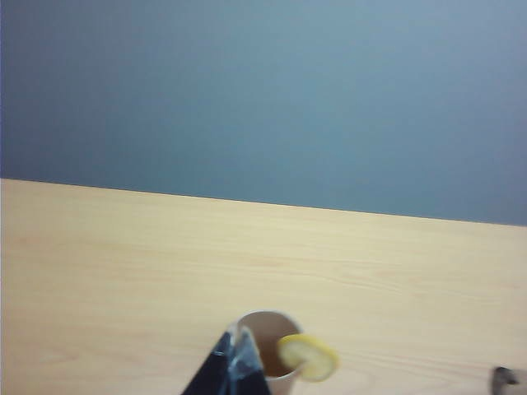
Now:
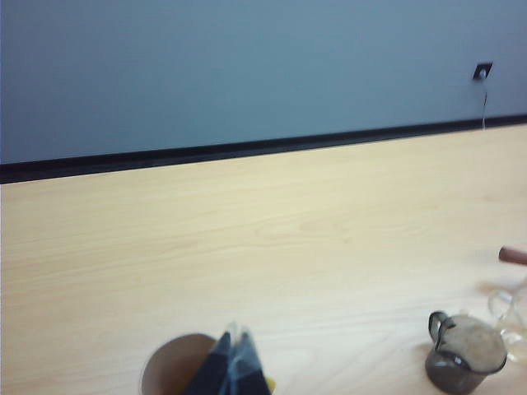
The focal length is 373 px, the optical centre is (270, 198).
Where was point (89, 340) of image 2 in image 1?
[182, 312]
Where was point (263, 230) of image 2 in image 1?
[340, 269]
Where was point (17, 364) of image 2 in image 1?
[125, 315]
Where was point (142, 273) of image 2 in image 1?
[232, 276]
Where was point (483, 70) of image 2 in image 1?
out of view
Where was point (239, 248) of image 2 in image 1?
[315, 277]
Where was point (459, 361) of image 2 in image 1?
out of view
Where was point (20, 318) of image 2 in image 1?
[134, 283]
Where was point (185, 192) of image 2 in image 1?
[277, 225]
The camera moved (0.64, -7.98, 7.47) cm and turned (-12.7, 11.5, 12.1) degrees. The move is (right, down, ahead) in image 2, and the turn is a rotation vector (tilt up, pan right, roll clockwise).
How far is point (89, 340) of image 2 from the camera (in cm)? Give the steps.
Same point in image 1: (182, 312)
Lens distortion: small
Corrected for the turn = (182, 312) rotated by (12.7, -11.5, -12.1) degrees = (123, 254)
Shift in y = 254 - 340 = -86 px
Pixels from centre = 254 - 198 = 56 px
Depth = (focal length * move down - pixels from centre * move ahead) / shift = (373 * (-7.98) - 56 * 7.47) / (-86) = (-2976.54 - 418.32) / (-86) = -3394.86 / (-86) = 39.5 cm
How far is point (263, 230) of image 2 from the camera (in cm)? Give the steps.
Same point in image 1: (340, 269)
Lens distortion: small
Corrected for the turn = (340, 269) rotated by (12.7, -11.5, -12.1) degrees = (268, 177)
Shift in y = 177 - 230 = -53 px
Pixels from centre = 177 - 198 = -21 px
Depth = (focal length * move down - pixels from centre * move ahead) / shift = (373 * (-7.98) - (-21) * 7.47) / (-53) = (-2976.54 - (-156.87)) / (-53) = -2819.67 / (-53) = 53.2 cm
